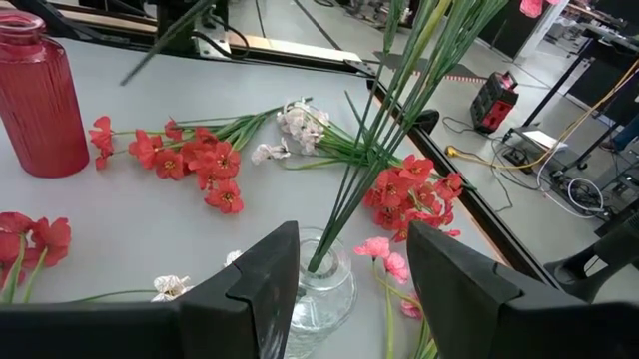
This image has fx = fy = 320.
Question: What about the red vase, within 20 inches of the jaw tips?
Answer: Yes

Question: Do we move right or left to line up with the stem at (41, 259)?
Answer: left

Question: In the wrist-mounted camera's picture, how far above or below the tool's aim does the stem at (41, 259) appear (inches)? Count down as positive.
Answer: +3.0

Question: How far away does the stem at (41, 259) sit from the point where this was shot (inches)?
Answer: 8.9

